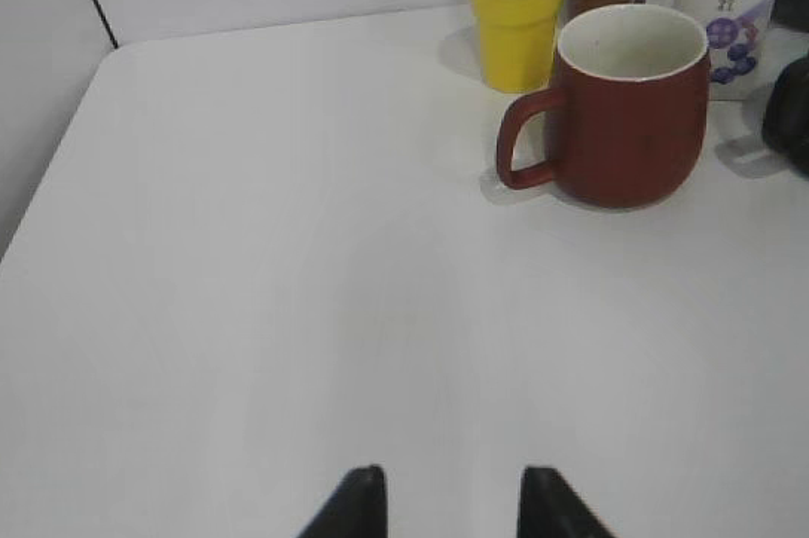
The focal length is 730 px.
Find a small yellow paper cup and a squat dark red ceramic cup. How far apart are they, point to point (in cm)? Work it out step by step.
Small yellow paper cup: pixel (518, 34), depth: about 47.6 cm
Squat dark red ceramic cup: pixel (625, 104), depth: about 36.5 cm
Offset in the image plane: about 8.8 cm
Depth offset = 47.6 - 36.5 = 11.1 cm
Straight-line distance = sqrt(offset in the image plane^2 + depth offset^2) = sqrt(8.8^2 + 11.1^2) = 14.2 cm
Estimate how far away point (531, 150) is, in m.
0.463
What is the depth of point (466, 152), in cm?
47.0
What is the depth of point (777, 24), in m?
0.524
